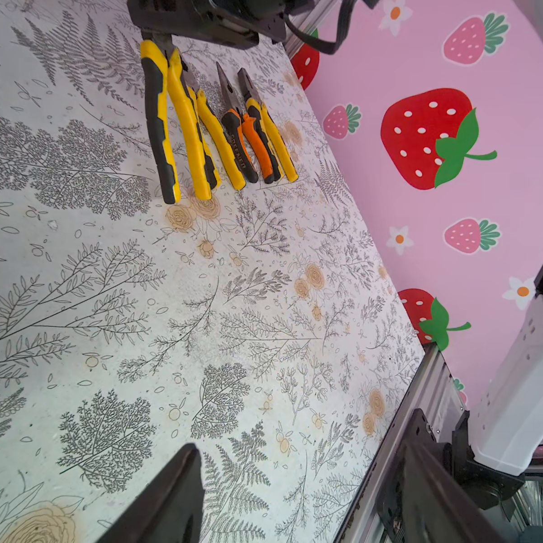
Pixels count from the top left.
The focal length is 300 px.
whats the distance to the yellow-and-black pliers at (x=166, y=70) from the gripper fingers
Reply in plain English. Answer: The distance from the fingertips to the yellow-and-black pliers at (x=166, y=70) is 28.5 centimeters.
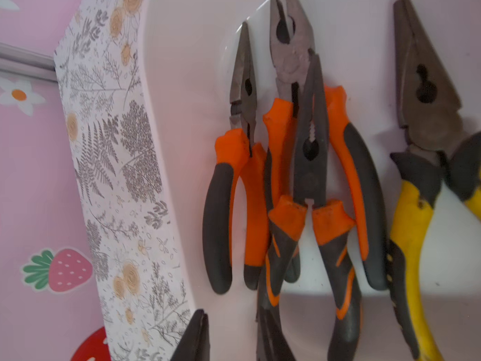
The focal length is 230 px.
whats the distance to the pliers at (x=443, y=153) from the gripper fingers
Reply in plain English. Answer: The distance from the fingertips to the pliers at (x=443, y=153) is 10.8 centimeters.
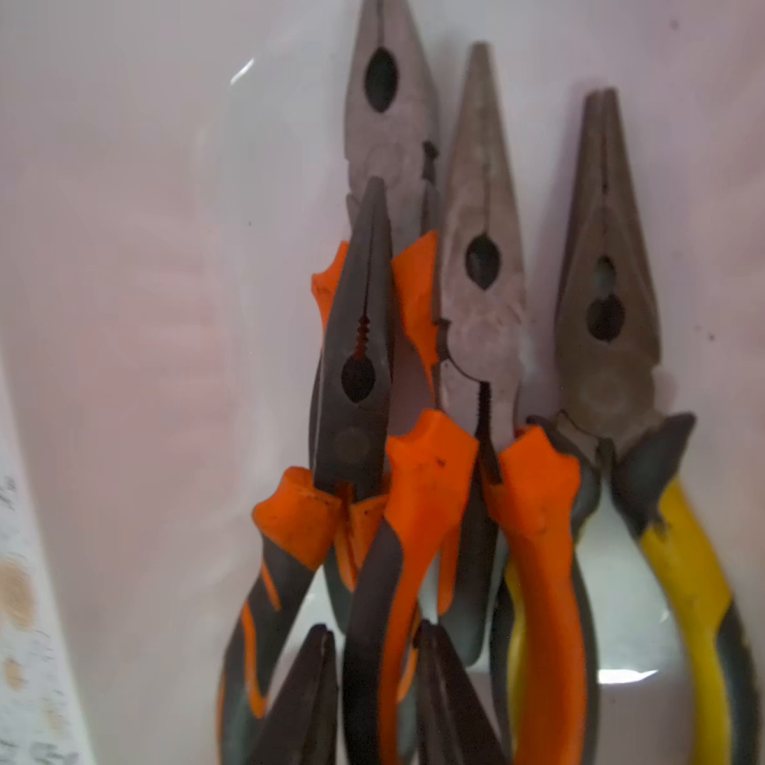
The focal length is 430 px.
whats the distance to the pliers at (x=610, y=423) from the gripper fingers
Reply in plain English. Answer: The distance from the fingertips to the pliers at (x=610, y=423) is 6.5 centimeters.
